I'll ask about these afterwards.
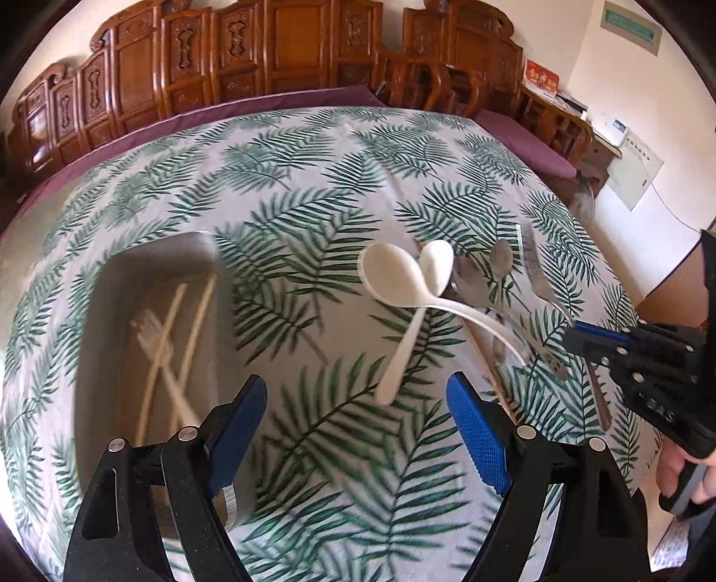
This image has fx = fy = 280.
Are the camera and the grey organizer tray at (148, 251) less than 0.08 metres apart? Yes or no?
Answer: no
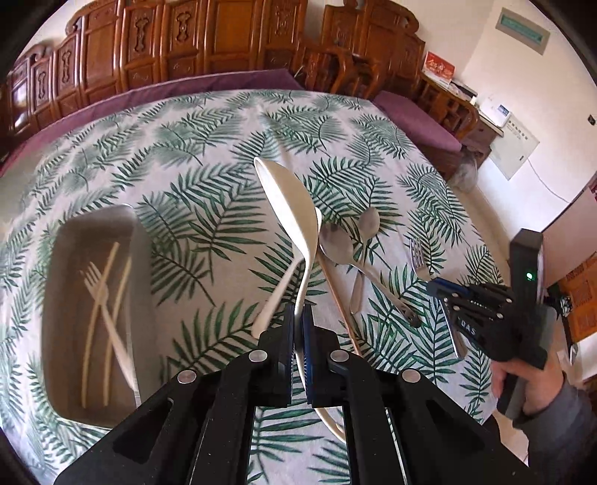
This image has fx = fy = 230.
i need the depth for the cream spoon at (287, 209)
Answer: 0.14 metres
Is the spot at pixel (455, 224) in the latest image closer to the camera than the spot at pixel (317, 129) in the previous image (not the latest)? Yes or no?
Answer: yes
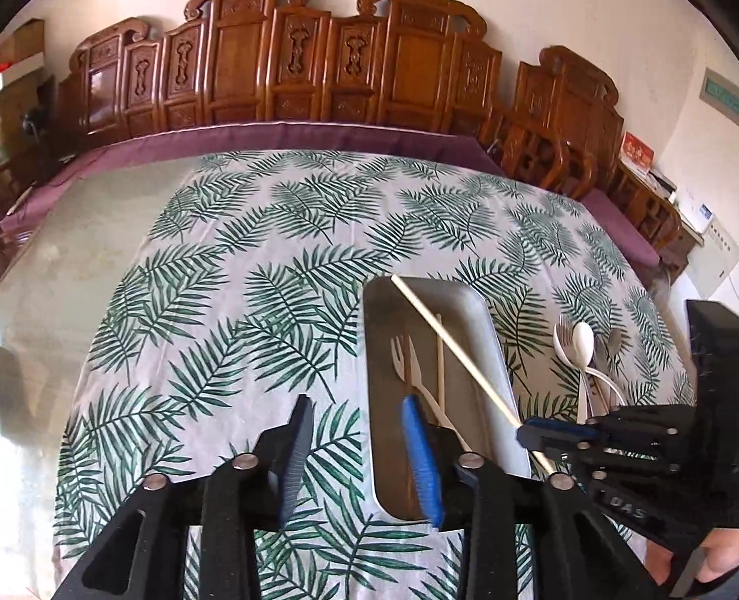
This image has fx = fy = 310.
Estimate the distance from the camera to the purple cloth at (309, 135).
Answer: 0.93 metres
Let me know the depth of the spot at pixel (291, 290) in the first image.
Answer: 0.23 metres
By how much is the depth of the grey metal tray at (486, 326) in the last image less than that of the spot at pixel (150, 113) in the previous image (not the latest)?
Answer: 0.09 metres
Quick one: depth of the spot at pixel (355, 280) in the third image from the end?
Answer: 0.24 metres
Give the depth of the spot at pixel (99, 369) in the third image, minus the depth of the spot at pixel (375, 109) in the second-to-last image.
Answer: -0.32 metres
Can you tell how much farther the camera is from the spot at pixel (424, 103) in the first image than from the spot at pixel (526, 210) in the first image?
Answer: 0.28 metres
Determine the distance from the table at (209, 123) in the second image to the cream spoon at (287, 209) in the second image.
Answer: 0.35 metres
